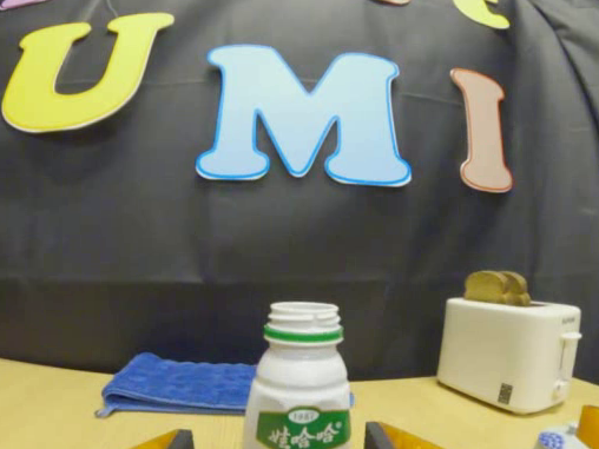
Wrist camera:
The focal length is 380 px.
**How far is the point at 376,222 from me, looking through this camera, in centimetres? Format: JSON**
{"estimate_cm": 63.9}

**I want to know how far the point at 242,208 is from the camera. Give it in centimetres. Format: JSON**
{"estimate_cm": 59.8}

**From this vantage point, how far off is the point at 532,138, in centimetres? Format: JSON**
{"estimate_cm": 76.7}

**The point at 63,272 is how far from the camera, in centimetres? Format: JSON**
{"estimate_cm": 52.7}

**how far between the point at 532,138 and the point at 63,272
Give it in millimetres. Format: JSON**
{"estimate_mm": 1033}

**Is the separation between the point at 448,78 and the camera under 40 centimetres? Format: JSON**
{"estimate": false}

